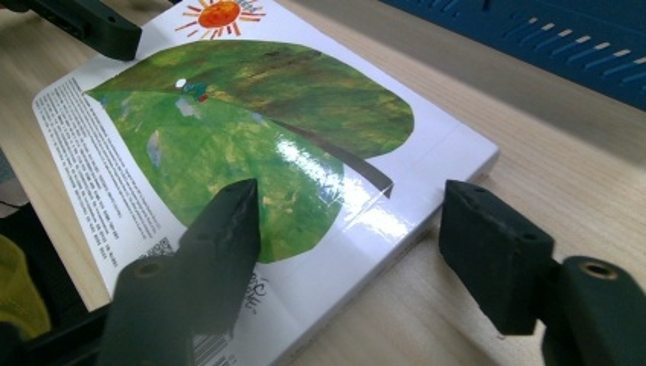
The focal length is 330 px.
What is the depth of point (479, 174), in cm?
9.8
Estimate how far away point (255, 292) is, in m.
0.086
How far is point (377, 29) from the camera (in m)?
0.167
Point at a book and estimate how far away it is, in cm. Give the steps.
Pixel: (243, 101)
Edge pixels: (105, 282), (348, 51)
Span in the image = sqrt((348 - 105)^2 + (282 - 51)^2) = 335 px
Real span: about 11.8 cm
Distance from the camera = focal length * real span / span in the image = 330 * 11.8 / 335 = 11.6 cm
